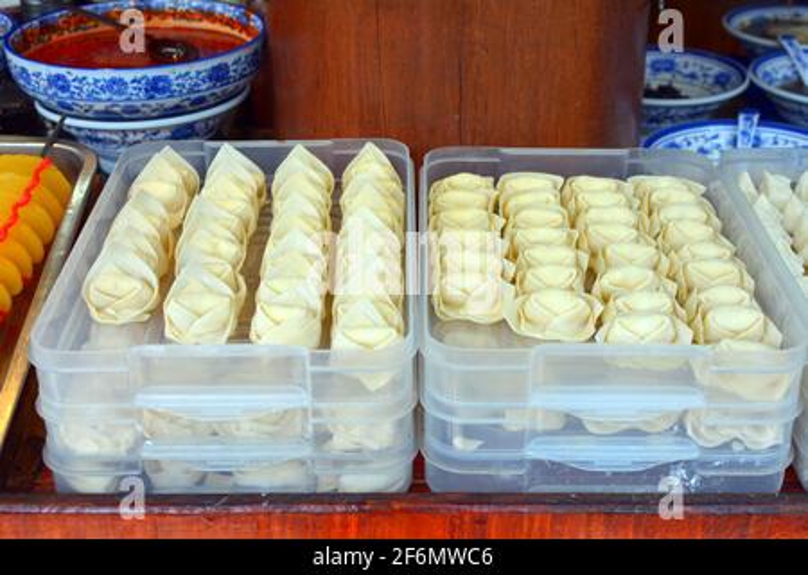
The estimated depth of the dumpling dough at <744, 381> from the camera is 99.7 cm.
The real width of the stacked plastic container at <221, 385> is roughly 23.5 cm.
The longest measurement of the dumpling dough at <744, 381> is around 5.9 cm.
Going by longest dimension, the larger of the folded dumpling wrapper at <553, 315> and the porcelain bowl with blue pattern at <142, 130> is the porcelain bowl with blue pattern.
